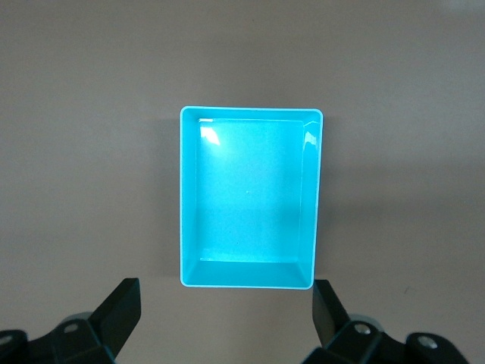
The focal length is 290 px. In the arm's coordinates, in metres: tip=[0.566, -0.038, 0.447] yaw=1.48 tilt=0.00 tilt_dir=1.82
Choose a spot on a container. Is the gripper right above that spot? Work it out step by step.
Container: at (246, 273)
Where the gripper would land: (239, 196)
Gap right in the picture ≈ 0.011 m
Gap up in the picture ≈ -0.151 m
Picture right, in the arm's axes = (cos(yaw), sin(yaw)) = (cos(1.48), sin(1.48)) = (0.091, 0.996)
Picture up, in the arm's axes = (-sin(yaw), cos(yaw)) = (-0.996, 0.091)
Move = gap right * picture right + gap up * picture up = 0.011 * (0.091, 0.996) + (-0.151) * (-0.996, 0.091) = (0.151, -0.003) m
New position = tip + move = (0.566, -0.038) + (0.151, -0.003) = (0.717, -0.041) m
Length of the move = sqrt(0.151^2 + (-0.003)^2) = 0.151 m
Lined up (within 0.02 m)? 0.151 >= 0.02, so no
